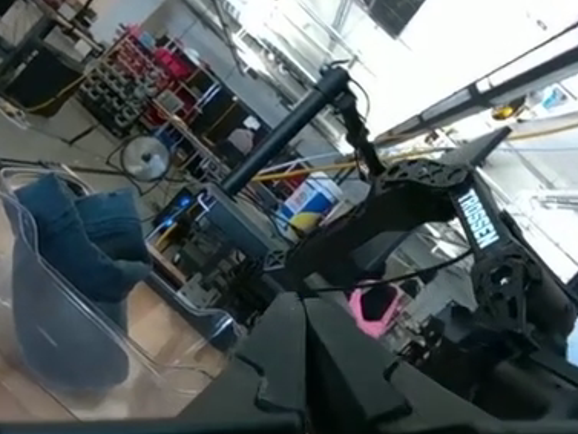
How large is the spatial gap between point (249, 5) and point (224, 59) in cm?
49.3

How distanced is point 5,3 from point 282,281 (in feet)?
12.18

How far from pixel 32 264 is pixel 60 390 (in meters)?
0.10

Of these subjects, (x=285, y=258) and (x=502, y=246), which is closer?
(x=502, y=246)

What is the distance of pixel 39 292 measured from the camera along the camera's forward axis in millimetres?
360

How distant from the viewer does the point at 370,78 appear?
434.8cm

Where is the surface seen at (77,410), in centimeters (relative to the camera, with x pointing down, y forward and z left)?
(14.2, 35.1, 15.5)

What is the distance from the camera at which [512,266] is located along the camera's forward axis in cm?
39.8

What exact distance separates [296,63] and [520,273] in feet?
13.91

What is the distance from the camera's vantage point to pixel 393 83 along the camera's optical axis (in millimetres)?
4333

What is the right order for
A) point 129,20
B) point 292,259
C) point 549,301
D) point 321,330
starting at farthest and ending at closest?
point 129,20 → point 292,259 → point 549,301 → point 321,330

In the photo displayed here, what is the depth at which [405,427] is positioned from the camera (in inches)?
2.21

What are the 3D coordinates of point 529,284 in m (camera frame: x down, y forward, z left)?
(0.051, 0.383, -0.181)

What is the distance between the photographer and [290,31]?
4350mm

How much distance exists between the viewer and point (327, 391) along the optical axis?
3.14 inches

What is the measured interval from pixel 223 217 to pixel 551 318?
728mm

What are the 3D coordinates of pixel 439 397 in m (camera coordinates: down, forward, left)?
(0.023, 0.065, -0.019)

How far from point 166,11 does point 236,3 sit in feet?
1.97

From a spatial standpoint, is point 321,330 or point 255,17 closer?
point 321,330

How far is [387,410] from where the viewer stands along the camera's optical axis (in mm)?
61

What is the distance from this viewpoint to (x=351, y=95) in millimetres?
1098

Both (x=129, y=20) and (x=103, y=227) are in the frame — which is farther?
(x=129, y=20)

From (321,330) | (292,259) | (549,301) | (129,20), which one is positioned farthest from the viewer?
(129,20)
